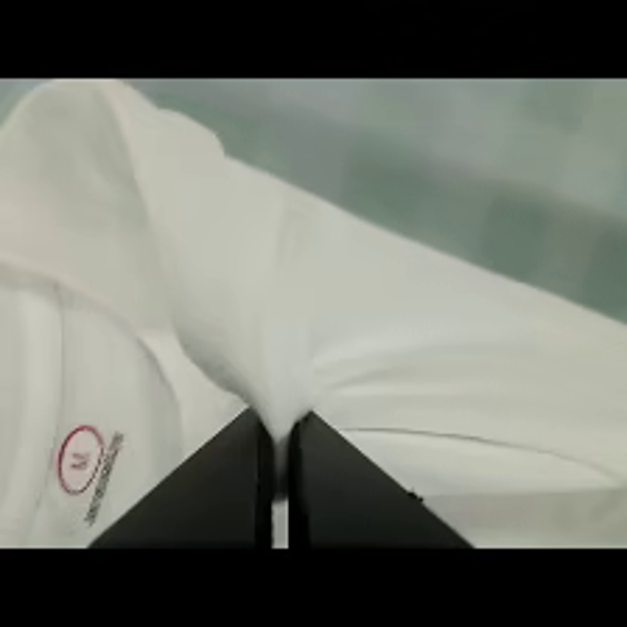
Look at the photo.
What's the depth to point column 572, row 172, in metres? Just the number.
0.328
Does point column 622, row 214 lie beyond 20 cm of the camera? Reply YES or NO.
YES
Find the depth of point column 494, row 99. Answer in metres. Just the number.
0.287
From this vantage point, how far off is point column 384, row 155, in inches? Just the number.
10.6
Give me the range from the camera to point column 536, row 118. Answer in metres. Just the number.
0.302
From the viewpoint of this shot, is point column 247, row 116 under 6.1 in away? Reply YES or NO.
NO
